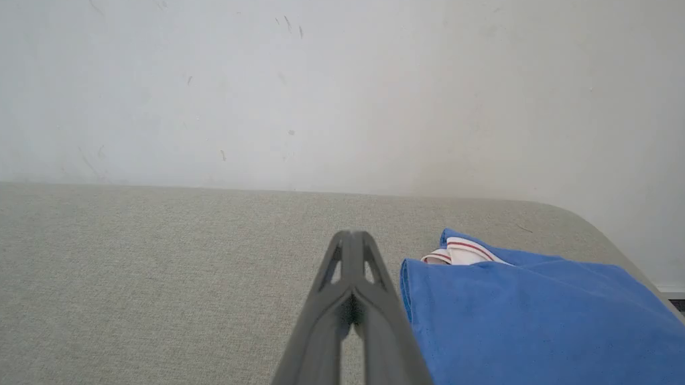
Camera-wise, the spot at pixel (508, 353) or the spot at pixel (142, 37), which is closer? spot at pixel (508, 353)
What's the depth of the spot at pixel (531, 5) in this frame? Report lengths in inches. 17.3
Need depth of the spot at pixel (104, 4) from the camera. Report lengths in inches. 18.8
